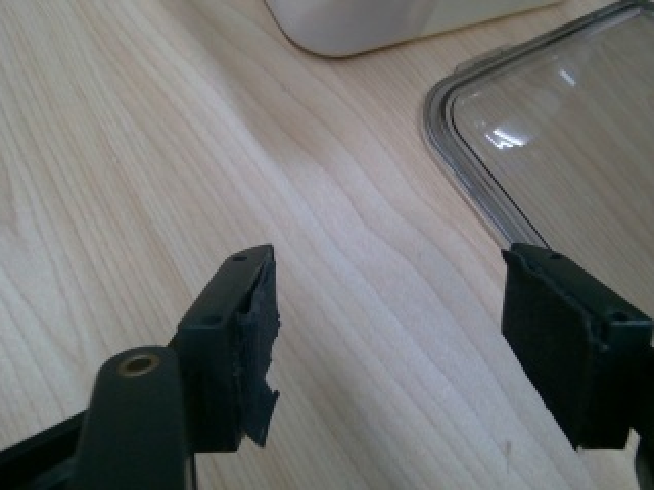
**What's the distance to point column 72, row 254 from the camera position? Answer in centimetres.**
15.3 centimetres

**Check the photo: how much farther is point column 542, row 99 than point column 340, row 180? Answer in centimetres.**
3.6 centimetres

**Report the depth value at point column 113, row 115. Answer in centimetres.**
17.4 centimetres

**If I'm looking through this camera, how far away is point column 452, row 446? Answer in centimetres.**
15.0 centimetres

